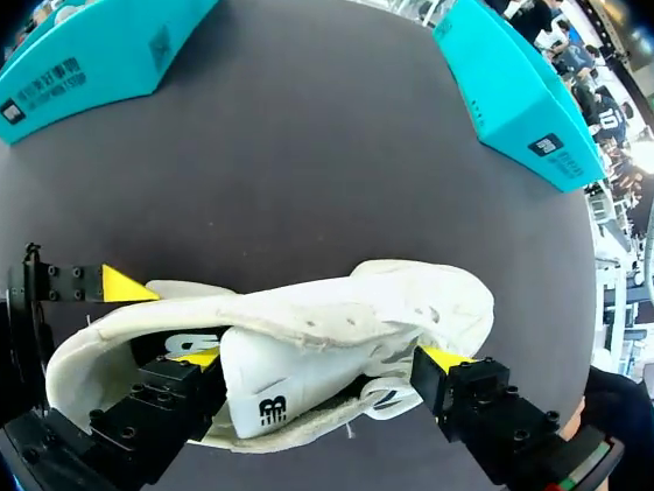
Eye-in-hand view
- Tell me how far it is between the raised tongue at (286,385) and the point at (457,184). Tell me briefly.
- About 10 in.
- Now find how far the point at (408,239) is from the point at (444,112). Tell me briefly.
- 8 in
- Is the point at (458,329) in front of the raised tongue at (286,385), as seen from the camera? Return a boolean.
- False
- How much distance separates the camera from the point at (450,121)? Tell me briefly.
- It's about 10 in away.
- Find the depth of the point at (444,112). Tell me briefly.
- 10 in.
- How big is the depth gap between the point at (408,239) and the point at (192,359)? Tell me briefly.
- Depth difference is 5 in.
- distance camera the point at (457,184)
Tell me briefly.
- 10 in or so.
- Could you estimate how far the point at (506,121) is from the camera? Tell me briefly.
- Somewhere near 9 in.
